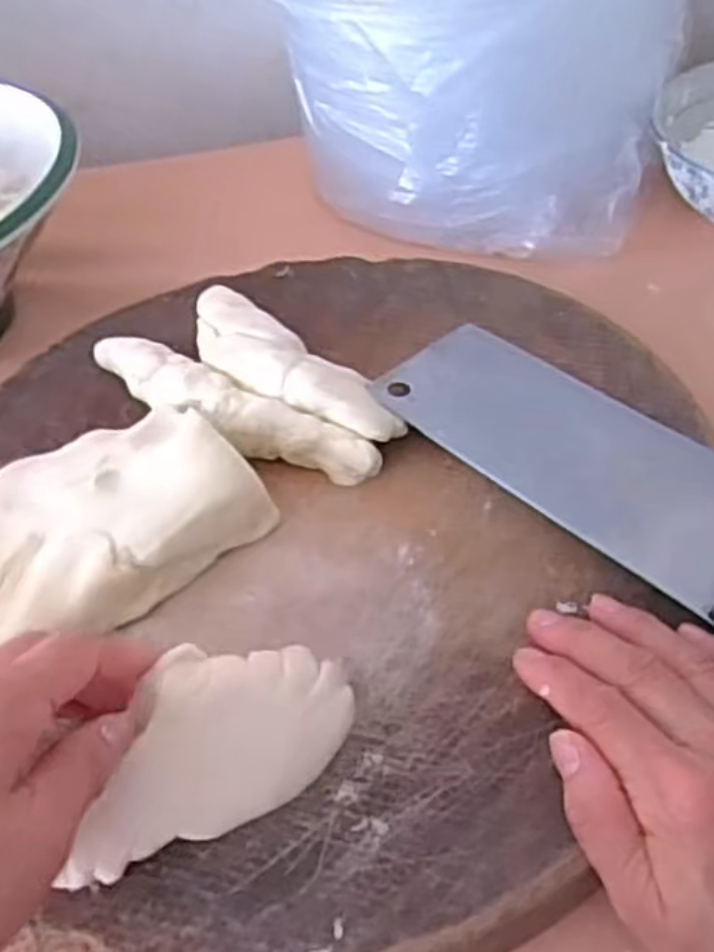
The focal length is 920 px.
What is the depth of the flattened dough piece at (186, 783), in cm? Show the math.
Opposite edges: (54, 886), (340, 668)
Real size ≈ 11.6 cm
Apparent size = sqrt((340 - 54)^2 + (886 - 668)^2) = 360 px
Distance = focal length * real size / apparent size = 920 * 11.6 / 360 = 29.6 cm
